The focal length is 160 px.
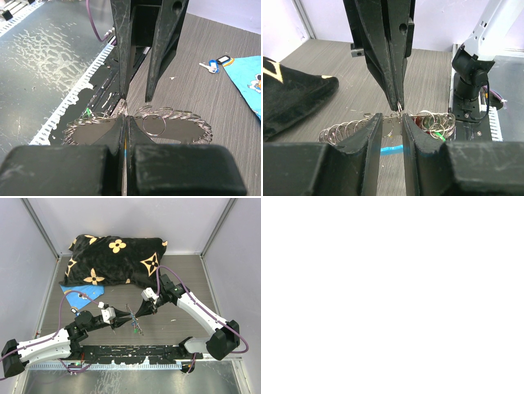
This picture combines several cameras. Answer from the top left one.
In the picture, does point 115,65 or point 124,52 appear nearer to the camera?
point 124,52

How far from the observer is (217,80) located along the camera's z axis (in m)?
0.457

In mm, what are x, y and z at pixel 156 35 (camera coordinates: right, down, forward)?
(23, -54, 133)

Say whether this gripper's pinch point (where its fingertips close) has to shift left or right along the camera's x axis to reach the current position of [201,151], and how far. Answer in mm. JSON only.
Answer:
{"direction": "right", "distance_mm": 18}

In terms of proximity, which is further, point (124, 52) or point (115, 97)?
point (115, 97)

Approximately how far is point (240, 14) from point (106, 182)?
29.69 inches

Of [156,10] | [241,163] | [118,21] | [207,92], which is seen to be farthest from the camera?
[207,92]

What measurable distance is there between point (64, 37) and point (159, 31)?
48.8cm

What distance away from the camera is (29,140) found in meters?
0.365

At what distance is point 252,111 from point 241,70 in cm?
13.3

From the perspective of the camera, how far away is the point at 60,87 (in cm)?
43.5

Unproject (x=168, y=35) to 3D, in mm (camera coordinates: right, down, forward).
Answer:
(33, -53, 131)

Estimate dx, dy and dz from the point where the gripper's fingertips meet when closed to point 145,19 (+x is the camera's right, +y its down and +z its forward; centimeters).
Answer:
(2.0, -10.1, 1.5)

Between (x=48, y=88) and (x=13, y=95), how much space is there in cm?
9.1

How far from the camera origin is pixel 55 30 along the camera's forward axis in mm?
545

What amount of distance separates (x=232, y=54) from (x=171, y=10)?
0.488 m

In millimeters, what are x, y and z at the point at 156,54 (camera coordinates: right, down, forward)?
(24, -39, 135)

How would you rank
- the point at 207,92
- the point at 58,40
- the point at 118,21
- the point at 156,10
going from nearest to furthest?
the point at 118,21 < the point at 156,10 < the point at 207,92 < the point at 58,40

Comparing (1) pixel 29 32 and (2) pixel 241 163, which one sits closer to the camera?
(2) pixel 241 163

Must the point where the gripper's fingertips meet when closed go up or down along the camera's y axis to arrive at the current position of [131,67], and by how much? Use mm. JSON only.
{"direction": "up", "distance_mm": 49}

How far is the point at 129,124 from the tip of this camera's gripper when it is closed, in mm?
33

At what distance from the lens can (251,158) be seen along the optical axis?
1.163 feet

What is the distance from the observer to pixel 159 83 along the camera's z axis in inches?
17.70

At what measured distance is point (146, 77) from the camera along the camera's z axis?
17.99 inches

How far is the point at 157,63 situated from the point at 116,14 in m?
0.054

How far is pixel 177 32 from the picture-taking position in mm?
166

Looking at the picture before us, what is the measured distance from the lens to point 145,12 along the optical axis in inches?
6.24
